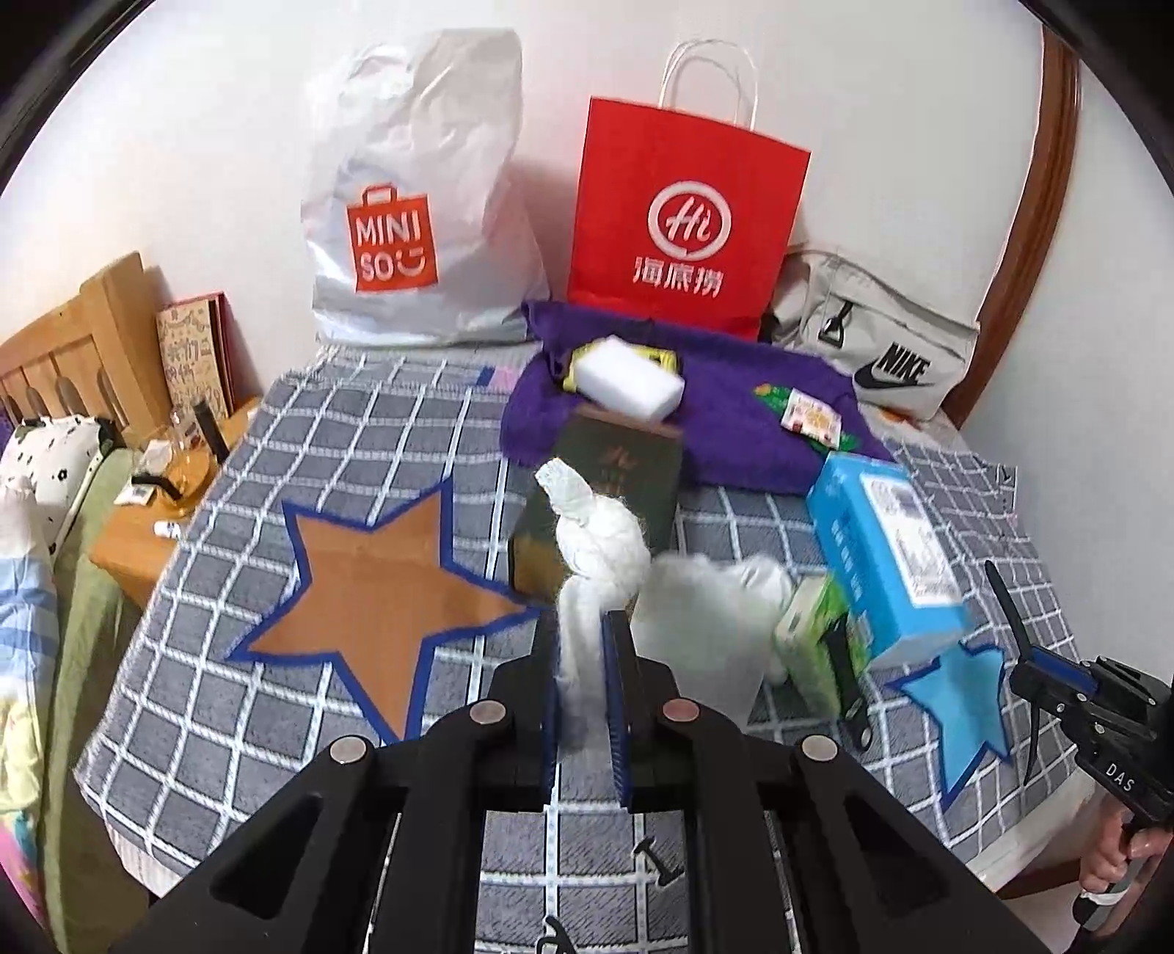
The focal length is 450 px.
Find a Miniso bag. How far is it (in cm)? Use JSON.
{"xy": [412, 213], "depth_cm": 29.5}
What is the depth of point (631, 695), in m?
0.080
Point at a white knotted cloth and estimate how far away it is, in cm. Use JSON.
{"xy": [599, 547], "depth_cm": 13.2}
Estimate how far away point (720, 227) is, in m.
0.378
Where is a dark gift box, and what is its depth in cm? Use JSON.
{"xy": [617, 470], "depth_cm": 25.5}
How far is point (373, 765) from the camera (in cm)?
6.1
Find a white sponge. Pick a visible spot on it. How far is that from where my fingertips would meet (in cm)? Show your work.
Where the fingertips would meet: at (579, 627), depth ≈ 13.1 cm
White sponge: at (632, 379), depth ≈ 34.6 cm
Ahead = object depth - fingertip depth = 34.6 - 13.1 = 21.5 cm
Right of the fingertips ≈ 4.2 cm
Down from the fingertips ≈ -13.9 cm
Total distance = sqrt(ahead^2 + right^2 + down^2) = sqrt(21.5^2 + 4.2^2 + (-13.9)^2) = 25.9 cm
